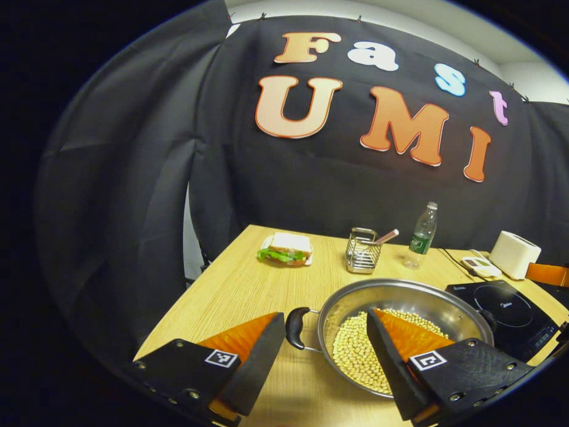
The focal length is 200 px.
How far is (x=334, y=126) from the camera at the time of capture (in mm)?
662

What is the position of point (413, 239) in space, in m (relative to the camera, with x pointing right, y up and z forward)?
(0.379, -0.089, 0.487)

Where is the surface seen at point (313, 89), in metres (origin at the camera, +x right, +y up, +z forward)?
(0.083, 0.554, 0.624)

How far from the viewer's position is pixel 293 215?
81.7 centimetres

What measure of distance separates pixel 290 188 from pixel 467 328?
2.478 ft

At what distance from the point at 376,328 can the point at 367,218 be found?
709mm

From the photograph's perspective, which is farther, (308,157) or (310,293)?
(308,157)

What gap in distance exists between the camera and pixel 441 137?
0.58 m

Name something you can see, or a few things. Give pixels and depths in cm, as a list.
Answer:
- desk (238, 288): 36.4 cm

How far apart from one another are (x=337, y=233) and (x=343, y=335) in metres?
0.59

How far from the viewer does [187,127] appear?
65.7 cm

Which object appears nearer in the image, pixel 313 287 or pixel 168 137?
pixel 313 287

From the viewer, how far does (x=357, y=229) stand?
0.51 m

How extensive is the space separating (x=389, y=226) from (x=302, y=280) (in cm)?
52.5

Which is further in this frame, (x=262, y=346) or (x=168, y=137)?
(x=168, y=137)

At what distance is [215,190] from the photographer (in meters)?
0.83

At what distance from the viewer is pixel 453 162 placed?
595 millimetres

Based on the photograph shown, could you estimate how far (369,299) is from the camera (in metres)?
0.29
